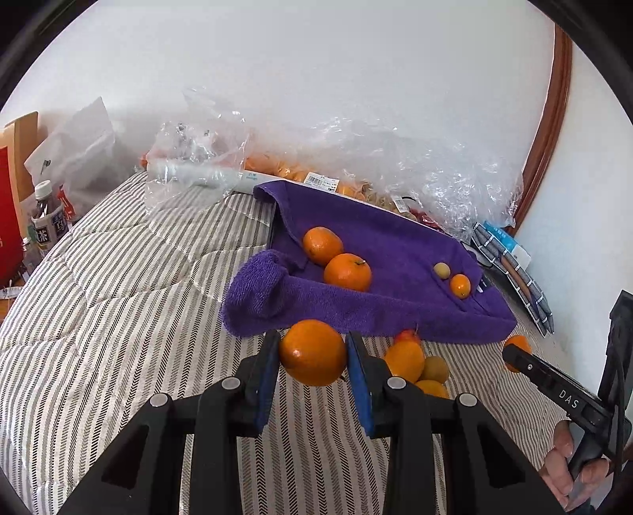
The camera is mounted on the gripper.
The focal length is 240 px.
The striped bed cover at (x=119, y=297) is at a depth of 14.7 cm.
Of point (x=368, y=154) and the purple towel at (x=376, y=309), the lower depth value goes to the purple towel at (x=376, y=309).
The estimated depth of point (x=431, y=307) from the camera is 19.7 cm.
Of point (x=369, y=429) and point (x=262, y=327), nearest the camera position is point (x=369, y=429).
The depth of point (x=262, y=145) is 41.8 cm.
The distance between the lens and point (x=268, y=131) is 40.8 cm.
